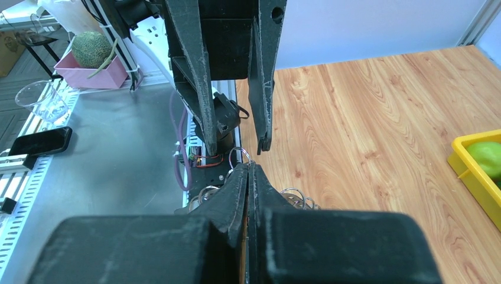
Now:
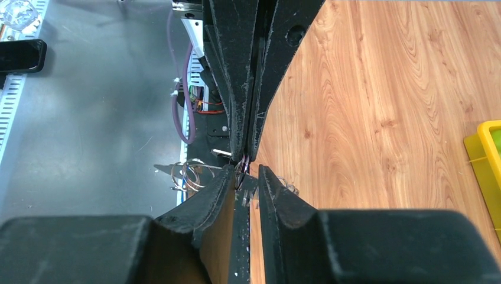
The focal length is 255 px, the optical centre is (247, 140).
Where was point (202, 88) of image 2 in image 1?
[200, 147]
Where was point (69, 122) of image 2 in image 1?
[84, 189]
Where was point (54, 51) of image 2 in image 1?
[77, 134]
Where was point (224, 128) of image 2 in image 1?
[220, 177]
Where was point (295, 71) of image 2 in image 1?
[279, 124]
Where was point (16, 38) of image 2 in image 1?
[49, 128]
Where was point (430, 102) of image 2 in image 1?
[406, 131]
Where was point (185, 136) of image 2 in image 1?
[187, 189]
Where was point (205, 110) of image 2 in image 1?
[203, 165]
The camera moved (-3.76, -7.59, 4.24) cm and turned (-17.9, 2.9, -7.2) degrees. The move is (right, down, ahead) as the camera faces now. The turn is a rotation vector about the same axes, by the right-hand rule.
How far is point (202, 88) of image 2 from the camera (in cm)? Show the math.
In image 1: (200, 147)
Lens distortion: small
Corrected for the turn = (200, 147) rotated by (17.9, -2.9, 7.2) degrees = (189, 58)
Disparity in y = 58 - 88 = -30 px
Pixels from centre = 58 - 140 = -82 px
Depth = (focal length * move down - pixels from centre * move ahead) / disparity = (255 * (-7.59) - (-82) * 4.24) / (-30) = (-1935.45 - (-347.68)) / (-30) = -1587.77 / (-30) = 52.9 cm
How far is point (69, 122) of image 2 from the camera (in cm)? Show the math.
In image 1: (84, 189)
Lens distortion: small
Corrected for the turn = (84, 189) rotated by (17.9, -2.9, 7.2) degrees = (65, 87)
Disparity in y = 87 - 122 = -35 px
Pixels from centre = 87 - 140 = -53 px
Depth = (focal length * move down - pixels from centre * move ahead) / disparity = (255 * (-7.59) - (-53) * 4.24) / (-35) = (-1935.45 - (-224.72)) / (-35) = -1710.73 / (-35) = 48.9 cm
